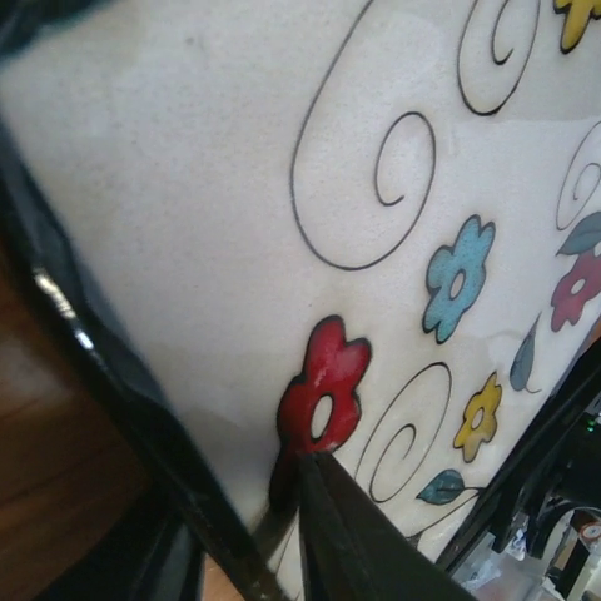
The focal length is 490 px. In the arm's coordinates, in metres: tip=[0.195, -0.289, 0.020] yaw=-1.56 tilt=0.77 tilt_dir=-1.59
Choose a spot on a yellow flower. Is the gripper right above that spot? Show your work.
Yellow flower: at (480, 425)
Going straight down, the gripper lands at: (251, 479)
Gap right in the image ≈ 0.116 m
Gap up in the image ≈ -0.053 m, ignoring height (the point only appears above the landing spot because of the viewpoint)
Image right, in the arm's axes = (cos(yaw), sin(yaw)) = (cos(-1.56), sin(-1.56)) = (0.011, -1.000)
Image up, in the arm's axes = (-sin(yaw), cos(yaw)) = (1.000, 0.011)
Move = gap right × image right + gap up × image up = 0.116 × (0.011, -1.000) + (-0.053) × (1.000, 0.011) = (-0.052, -0.117) m
Goal = tip + move = (0.195, -0.289) + (-0.052, -0.117) = (0.143, -0.406) m
Length of the move = √((-0.052)² + (-0.117)²) = 0.128 m
Lined up (within 0.02 m)? 0.128 ≥ 0.02, so no
